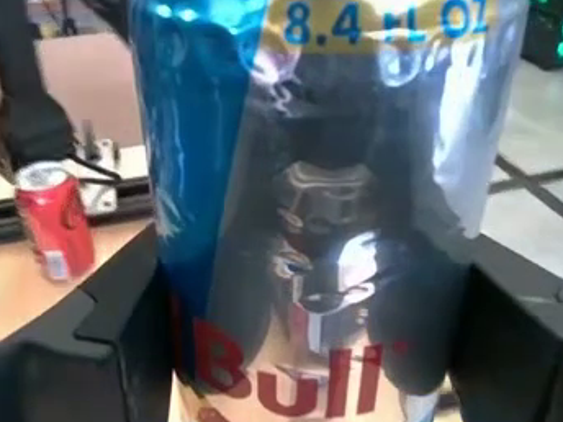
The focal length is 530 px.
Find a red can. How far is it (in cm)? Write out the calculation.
Pixel: (48, 198)
Opposite edges: (39, 162), (68, 278)
Size in the image = sqrt((68 - 39)^2 + (278 - 162)^2) = 120 px
Actual size ≈ 12.8 cm
Depth = focal length * actual size / size in the image = 530 * 12.8 / 120 = 56.5 cm
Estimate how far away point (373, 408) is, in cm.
7.8
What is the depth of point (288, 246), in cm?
6.8
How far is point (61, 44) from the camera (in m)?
1.660
